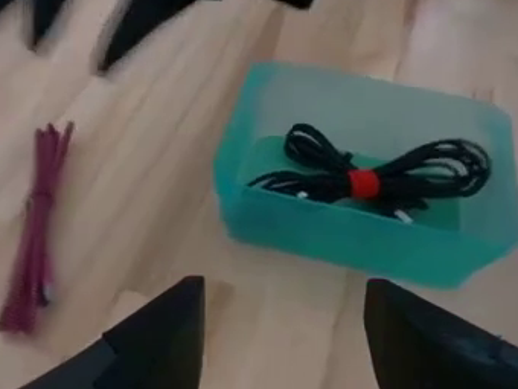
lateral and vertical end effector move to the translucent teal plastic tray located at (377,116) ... right: 3.5 inches and up: 0.0 inches
